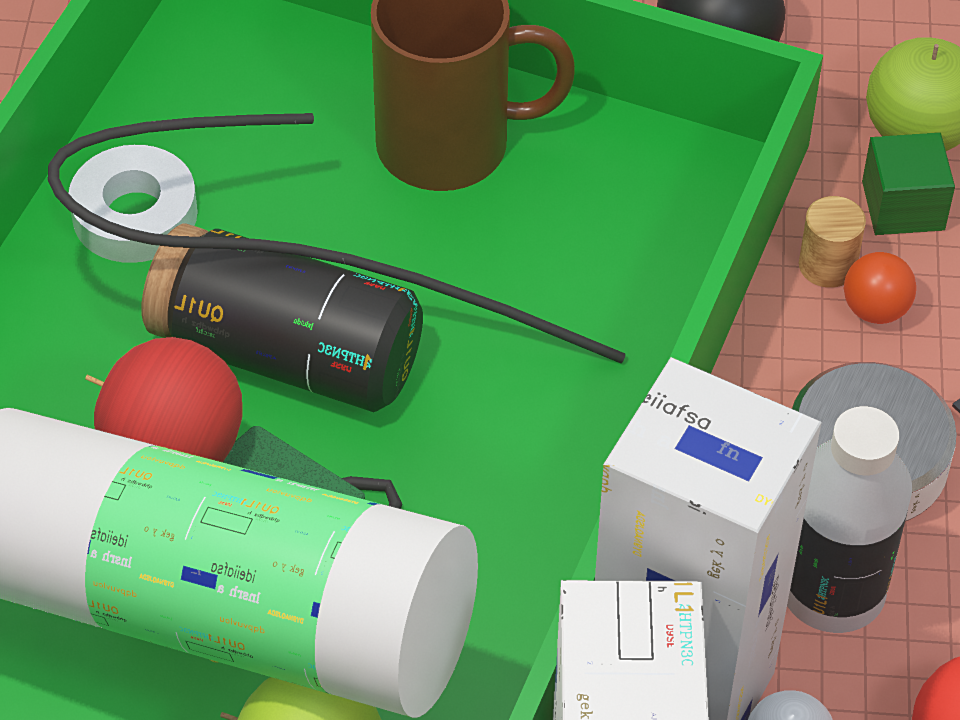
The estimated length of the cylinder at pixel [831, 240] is 0.05 m.
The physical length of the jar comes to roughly 0.15 m.
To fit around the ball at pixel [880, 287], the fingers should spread 0.04 m.
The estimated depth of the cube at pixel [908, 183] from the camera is 1.44 m.
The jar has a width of 0.06 m.
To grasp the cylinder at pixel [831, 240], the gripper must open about 0.03 m.
